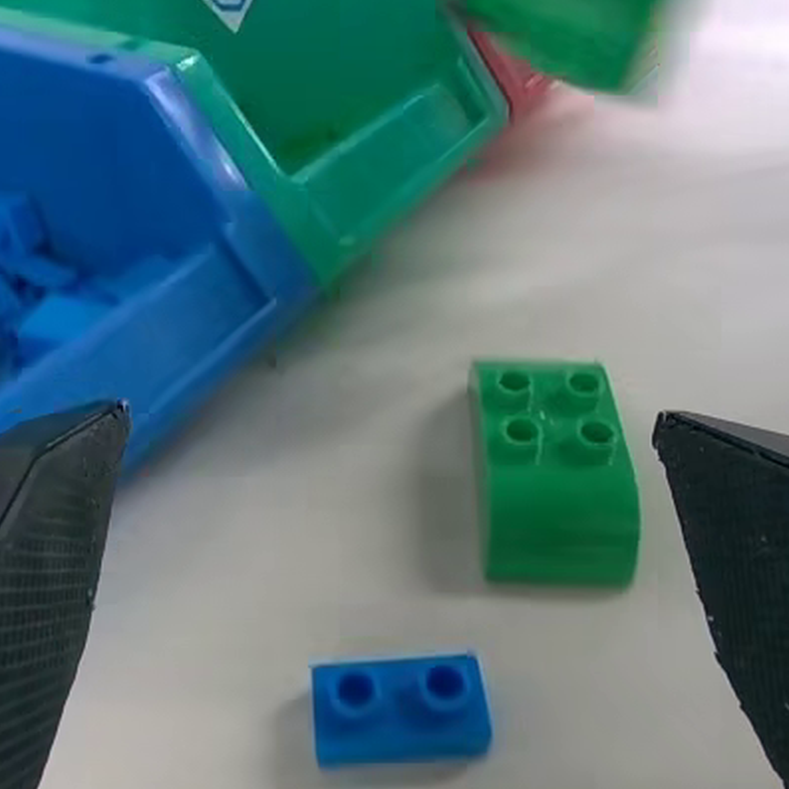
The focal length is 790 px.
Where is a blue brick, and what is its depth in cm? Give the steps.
Position in the image: (400, 710)
Opposite edges: (312, 716), (488, 705)
Size in pixels = sqrt((488 - 312)**2 + (716 - 705)**2) = 176 px
True size ~ 3.2 cm
Depth = focal length * true size / size in pixels = 790 * 3.2 / 176 = 14.4 cm
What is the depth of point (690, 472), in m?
0.096
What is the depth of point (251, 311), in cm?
19.7
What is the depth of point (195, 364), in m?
0.185
